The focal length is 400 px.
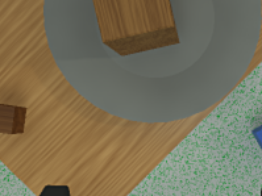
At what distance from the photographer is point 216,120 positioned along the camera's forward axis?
38.6 cm

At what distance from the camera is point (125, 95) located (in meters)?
0.390

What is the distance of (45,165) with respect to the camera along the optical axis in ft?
1.357

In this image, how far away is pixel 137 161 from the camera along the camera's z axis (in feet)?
1.306
